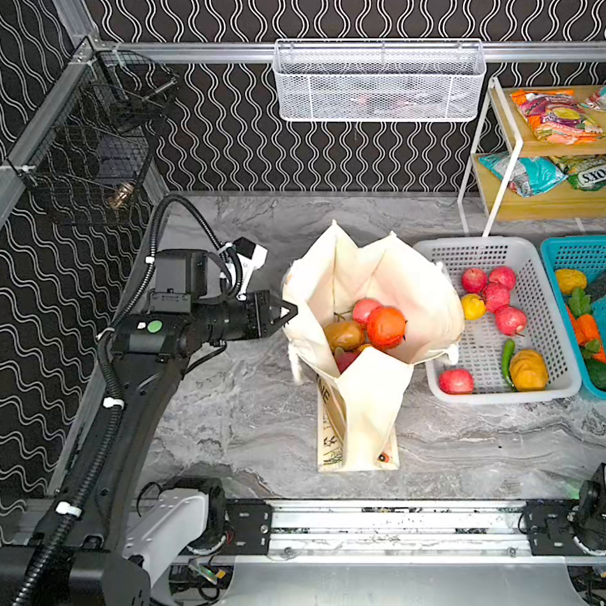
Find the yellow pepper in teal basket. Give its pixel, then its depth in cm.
(568, 280), 100.5 cm
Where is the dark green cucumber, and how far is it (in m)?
(602, 283), 1.021 m
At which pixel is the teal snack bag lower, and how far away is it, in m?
(524, 177), 1.007 m
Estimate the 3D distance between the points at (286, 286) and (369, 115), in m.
0.390
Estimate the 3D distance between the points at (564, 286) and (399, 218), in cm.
41.3
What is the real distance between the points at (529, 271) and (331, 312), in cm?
41.9
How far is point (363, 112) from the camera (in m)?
0.917
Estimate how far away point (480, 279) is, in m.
1.010
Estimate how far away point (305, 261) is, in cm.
76.1
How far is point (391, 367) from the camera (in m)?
0.641
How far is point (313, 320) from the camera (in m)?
0.768
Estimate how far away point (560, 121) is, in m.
0.828
